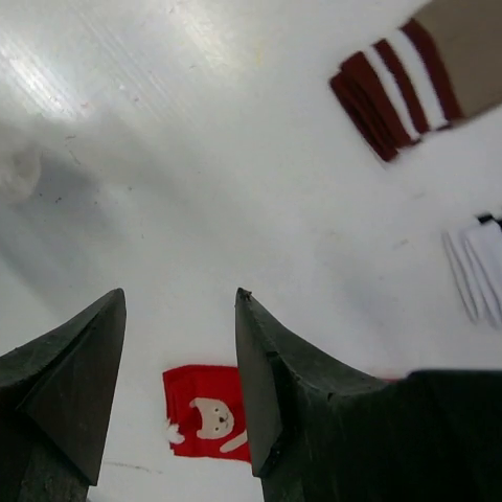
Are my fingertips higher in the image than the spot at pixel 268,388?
yes
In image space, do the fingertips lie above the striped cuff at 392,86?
no
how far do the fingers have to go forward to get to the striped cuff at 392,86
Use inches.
7.1 in
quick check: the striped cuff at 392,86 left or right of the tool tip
right
